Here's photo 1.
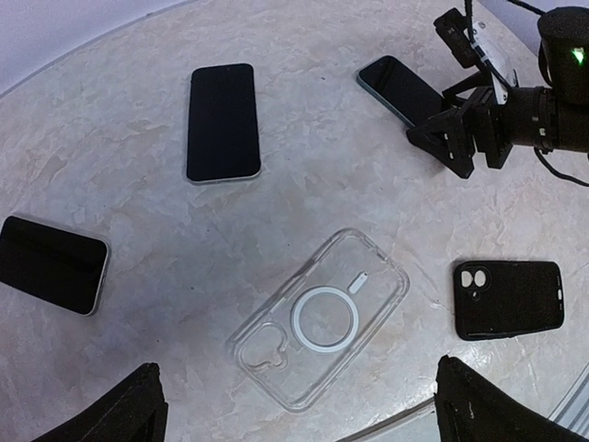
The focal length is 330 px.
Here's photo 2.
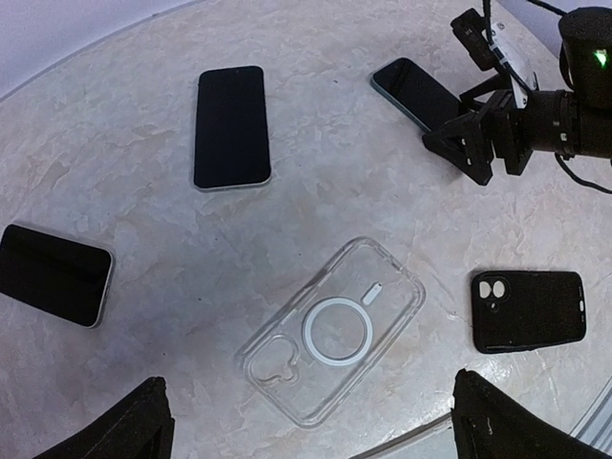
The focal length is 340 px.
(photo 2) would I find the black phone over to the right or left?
Right.
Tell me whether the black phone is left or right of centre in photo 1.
Right.
